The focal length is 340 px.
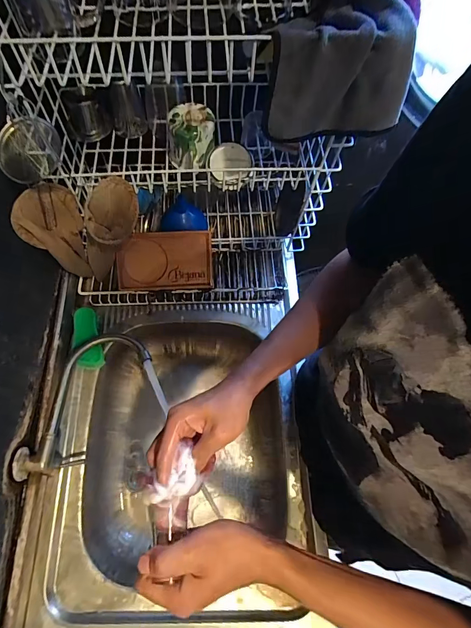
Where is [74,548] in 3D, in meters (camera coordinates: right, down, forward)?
(-0.279, 0.401, 0.584)

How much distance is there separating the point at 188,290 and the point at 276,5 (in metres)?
0.49

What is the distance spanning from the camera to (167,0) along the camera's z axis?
439 mm

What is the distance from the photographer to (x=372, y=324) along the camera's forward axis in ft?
1.04

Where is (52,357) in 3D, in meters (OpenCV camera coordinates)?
(-0.342, 0.080, 0.610)

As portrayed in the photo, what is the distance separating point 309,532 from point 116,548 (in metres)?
0.36

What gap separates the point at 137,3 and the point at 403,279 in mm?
496

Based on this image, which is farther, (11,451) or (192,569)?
(11,451)

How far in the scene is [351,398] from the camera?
378 mm

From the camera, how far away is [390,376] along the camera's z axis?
0.31m

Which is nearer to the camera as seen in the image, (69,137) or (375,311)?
(375,311)

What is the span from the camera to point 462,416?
24.7 centimetres

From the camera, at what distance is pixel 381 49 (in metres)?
0.38

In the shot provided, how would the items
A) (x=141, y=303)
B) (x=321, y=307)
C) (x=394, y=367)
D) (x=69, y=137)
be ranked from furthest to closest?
(x=141, y=303), (x=69, y=137), (x=321, y=307), (x=394, y=367)

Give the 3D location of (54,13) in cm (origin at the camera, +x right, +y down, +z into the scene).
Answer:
(-23.3, -38.7, 39.9)

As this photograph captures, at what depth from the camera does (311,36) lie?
35.6 cm

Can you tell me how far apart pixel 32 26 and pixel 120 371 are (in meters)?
0.63

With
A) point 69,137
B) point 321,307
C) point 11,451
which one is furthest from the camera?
point 69,137

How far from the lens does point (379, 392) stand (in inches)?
13.15

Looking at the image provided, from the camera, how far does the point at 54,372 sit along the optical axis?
60.4 cm

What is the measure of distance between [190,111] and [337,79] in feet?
0.82

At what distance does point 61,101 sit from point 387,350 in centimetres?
63.3

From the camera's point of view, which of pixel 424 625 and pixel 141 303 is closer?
pixel 424 625
